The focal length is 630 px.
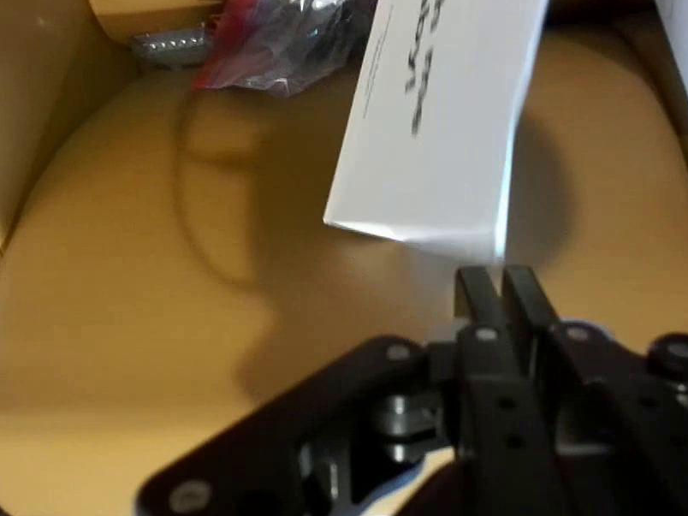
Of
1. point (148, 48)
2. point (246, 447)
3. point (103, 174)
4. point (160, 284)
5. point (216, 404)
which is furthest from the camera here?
point (148, 48)

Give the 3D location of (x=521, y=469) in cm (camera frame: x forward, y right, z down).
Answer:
(8.1, 2.3, 2.8)

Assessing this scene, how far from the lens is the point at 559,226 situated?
450 millimetres

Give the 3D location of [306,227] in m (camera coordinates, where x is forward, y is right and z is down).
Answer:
(0.493, -0.029, -0.024)

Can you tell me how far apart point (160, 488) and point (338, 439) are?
2.8 cm

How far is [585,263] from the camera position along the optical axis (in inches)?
16.91

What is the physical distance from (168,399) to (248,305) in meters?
0.083

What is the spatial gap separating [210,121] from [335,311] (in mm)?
263

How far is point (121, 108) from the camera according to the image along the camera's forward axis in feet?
2.182

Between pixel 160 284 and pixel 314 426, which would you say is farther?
pixel 160 284

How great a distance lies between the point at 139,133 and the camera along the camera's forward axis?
0.616 meters

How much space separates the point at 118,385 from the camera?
44.3cm

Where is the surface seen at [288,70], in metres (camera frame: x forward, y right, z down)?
(0.620, -0.054, -0.185)

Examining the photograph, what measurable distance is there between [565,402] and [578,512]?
4.9 centimetres

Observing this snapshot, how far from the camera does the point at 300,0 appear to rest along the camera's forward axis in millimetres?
618

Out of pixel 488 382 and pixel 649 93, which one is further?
pixel 649 93

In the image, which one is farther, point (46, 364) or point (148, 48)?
point (148, 48)

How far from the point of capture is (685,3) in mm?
456

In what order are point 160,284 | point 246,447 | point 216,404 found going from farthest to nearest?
point 160,284 > point 216,404 > point 246,447

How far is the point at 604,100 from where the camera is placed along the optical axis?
1.683 ft

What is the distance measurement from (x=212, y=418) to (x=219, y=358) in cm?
4.2

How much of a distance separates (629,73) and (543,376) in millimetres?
481

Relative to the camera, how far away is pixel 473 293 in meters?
0.149
